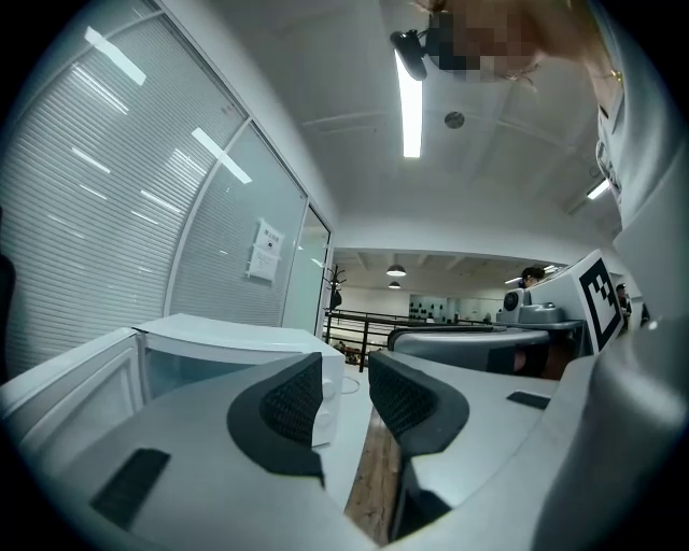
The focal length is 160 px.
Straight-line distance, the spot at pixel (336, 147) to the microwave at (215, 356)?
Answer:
about 2.91 metres
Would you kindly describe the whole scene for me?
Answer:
A gripper with two dark, textured finger pads reaches into a bright indoor space, with a white box-like appliance standing open on the left. Behind it are a glass partition with paper notices and a dark railing. A person leans in at the upper right with their face blurred, and long lights hang from the white ceiling.
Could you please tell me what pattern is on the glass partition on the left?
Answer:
Thin horizontal stripes
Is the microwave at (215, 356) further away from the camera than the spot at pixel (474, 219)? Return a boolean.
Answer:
false
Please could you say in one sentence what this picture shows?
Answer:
It shows a fisheye view from a gripper in an office-like room, with an open white appliance beside it and a person in a light top close by on the right.
